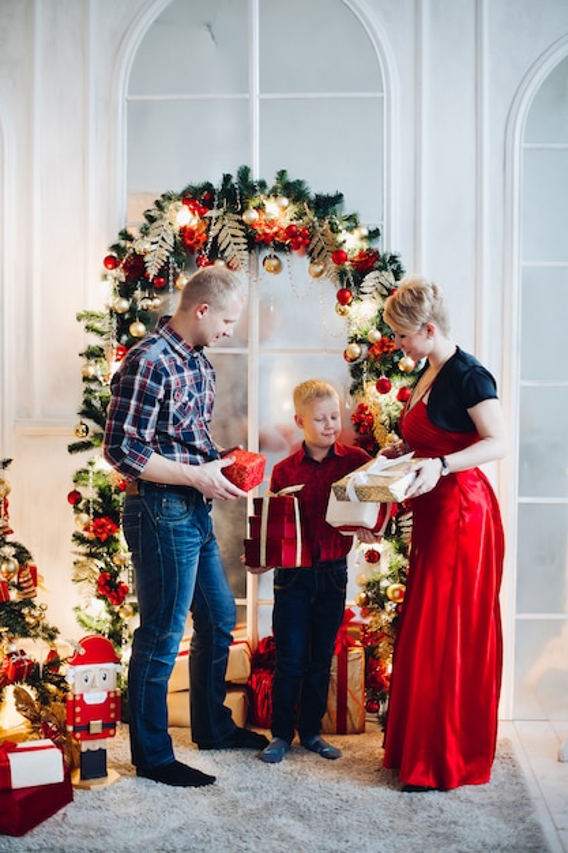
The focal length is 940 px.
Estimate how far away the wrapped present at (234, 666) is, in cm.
366.0
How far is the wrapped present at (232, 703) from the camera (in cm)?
363.1
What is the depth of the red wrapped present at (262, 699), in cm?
369.1
